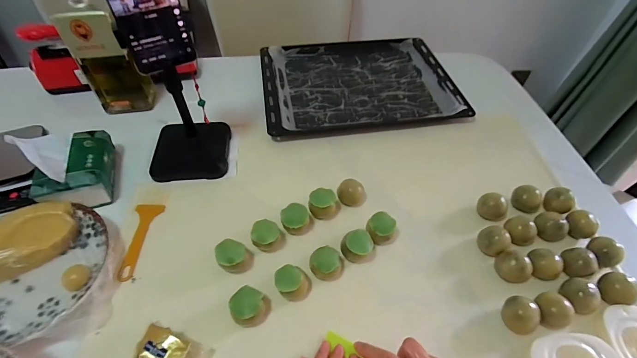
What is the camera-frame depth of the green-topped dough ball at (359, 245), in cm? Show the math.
Edges: (359, 228), (359, 263)
True size parallel to the image plane ~ 4.8 cm
Size in the image = 263 - 228 = 35 px
Focal length ~ 340 px
Depth = focal length * true size / size in the image = 340 * 4.8 / 35 = 46.6 cm
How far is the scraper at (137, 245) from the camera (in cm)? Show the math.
Edges: (154, 204), (117, 280)
True size parallel to the image plane ~ 12.2 cm
Size in the image = sqrt((154 - 117)**2 + (280 - 204)**2) = 85 px
Depth = focal length * true size / size in the image = 340 * 12.2 / 85 = 48.8 cm
